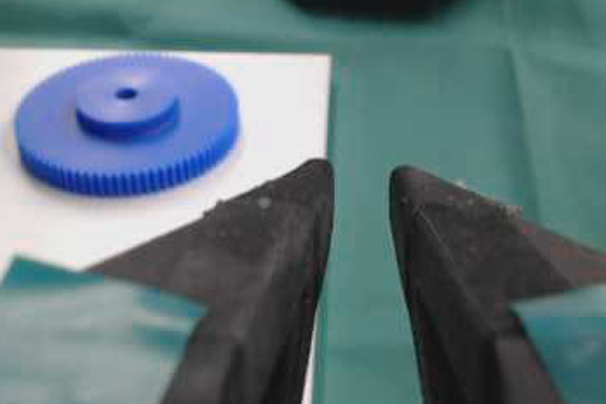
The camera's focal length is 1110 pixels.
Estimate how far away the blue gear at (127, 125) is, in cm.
55.5
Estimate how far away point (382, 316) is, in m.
0.472
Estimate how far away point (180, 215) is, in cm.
52.4
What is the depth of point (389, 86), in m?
0.625
